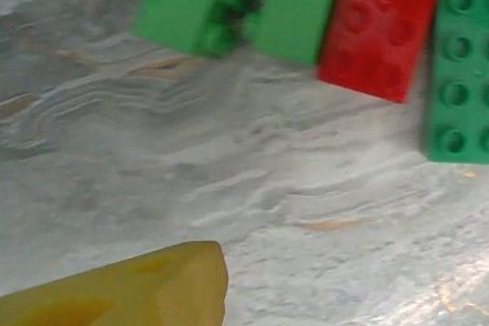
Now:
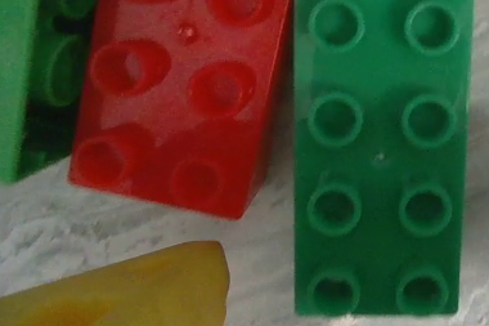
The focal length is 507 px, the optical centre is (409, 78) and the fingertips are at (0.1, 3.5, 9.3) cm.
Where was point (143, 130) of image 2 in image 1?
[358, 52]
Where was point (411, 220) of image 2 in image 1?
out of view
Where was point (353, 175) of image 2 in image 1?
[466, 79]
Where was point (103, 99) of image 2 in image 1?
[340, 34]
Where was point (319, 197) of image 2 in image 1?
[450, 87]
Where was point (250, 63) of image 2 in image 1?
[413, 22]
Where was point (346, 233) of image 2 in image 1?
[463, 108]
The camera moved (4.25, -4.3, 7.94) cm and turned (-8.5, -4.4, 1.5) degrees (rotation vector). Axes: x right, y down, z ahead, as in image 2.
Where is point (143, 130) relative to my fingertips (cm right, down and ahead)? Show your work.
Same point in image 1: (358, 52)
Lens distortion: small
With the camera's turn undone = (358, 52) rotated by (8.5, 4.4, -1.5) degrees = (395, -23)
Parallax in x = 395 - 143 = 252 px
Pixels from centre = 395 - 409 = -14 px
Depth = (focal length * move right - pixels from centre * move ahead) / parallax = (507 * 4.25 - (-14) * 7.94) / 252 = (2154.75 - (-111.16)) / 252 = 2265.91 / 252 = 9.0 cm
Right of the camera = (x - centre x) * depth / focal length = (143 - 409) * 9.0 / 507 = -4.7 cm
Down from the camera = (y - centre y) * depth / focal length = (130 - 78) * 9.0 / 507 = 0.9 cm
From the fingertips = (right, down, depth) - fingertips = (-4.7, 0.9, 9.0) - (0.1, 3.5, 9.3) = (-4.8, -2.6, -0.3) cm
Between the fingers? no
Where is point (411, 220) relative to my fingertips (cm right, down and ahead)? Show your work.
Same point in image 1: out of view, so can't triangulate
Estimated depth ~ 9.0 cm
Right of the camera = (x - centre x) * depth / focal length = (411 - 409) * 9.0 / 507 = 0.0 cm
Down from the camera = (y - centre y) * depth / focal length = (220 - 78) * 9.0 / 507 = 2.5 cm
From the fingertips = (right, down, depth) - fingertips = (0.0, 2.5, 9.0) - (0.1, 3.5, 9.3) = (-0.1, -1.0, -0.3) cm
Between the fingers? yes
